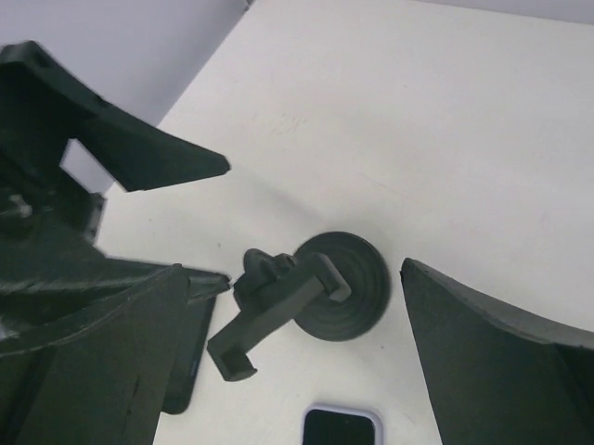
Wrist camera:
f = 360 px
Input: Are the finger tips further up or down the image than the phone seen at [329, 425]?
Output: up
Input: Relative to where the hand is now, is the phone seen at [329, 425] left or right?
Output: right
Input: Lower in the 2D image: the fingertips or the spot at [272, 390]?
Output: the spot at [272, 390]
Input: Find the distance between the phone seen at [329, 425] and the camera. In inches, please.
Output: 13.2
